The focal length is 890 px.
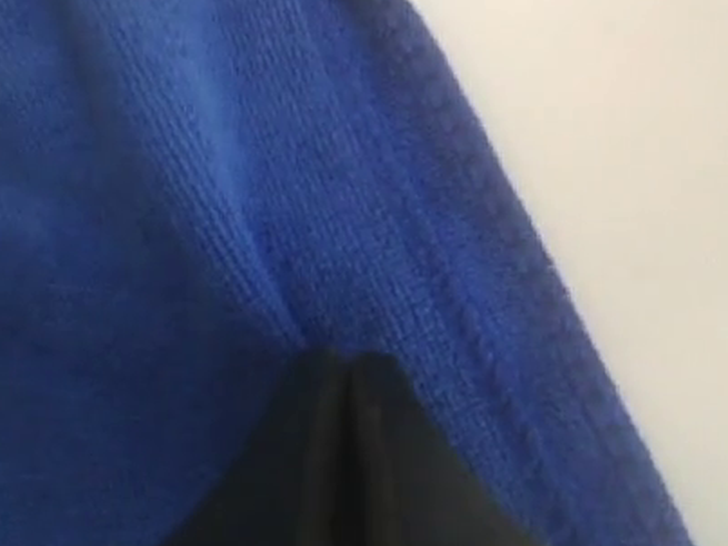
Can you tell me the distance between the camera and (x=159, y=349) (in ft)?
0.40

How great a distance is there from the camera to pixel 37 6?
0.419 ft

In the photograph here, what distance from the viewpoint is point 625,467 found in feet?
0.39

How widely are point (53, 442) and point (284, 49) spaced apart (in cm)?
6.3

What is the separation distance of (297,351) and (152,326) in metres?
0.02

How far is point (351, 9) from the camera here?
5.11 inches

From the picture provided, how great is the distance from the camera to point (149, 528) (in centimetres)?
12.1

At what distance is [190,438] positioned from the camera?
12.2 cm

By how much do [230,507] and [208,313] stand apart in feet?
0.14

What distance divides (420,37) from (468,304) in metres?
0.04

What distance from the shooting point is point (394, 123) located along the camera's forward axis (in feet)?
0.41

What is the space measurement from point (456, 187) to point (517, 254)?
13mm

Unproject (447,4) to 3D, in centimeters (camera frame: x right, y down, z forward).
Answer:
(1.4, -4.4, 14.3)

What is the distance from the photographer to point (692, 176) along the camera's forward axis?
13.7 cm

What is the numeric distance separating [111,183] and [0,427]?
3.6cm

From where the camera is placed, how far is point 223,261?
0.12 metres

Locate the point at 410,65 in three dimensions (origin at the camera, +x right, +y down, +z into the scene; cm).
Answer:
(0.7, -3.0, 12.8)

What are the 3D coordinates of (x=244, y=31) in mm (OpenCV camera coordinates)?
(-17, -35, 126)
